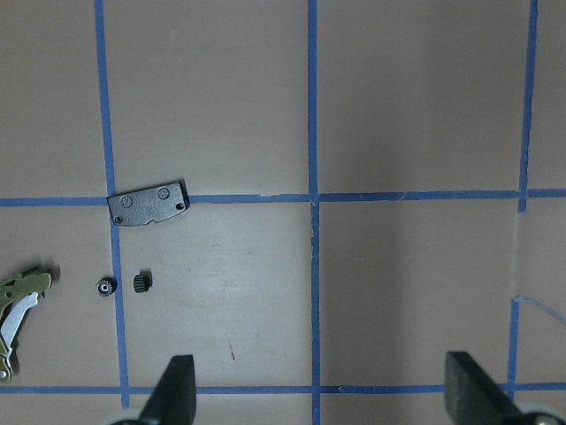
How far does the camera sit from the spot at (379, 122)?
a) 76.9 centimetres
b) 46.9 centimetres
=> b)
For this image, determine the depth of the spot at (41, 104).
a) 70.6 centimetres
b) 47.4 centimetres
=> b)
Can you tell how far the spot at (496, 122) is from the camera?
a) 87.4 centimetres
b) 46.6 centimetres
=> b)
